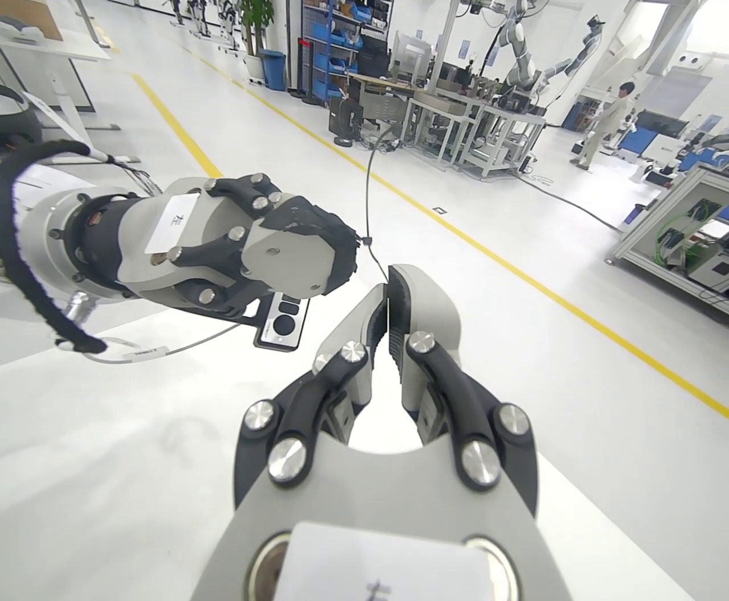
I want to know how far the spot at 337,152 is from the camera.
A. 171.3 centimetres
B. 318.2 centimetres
B
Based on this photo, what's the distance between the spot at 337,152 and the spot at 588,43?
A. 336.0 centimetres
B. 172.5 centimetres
A
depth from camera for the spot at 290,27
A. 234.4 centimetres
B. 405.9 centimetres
B
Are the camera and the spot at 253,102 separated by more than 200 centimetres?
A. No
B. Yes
B
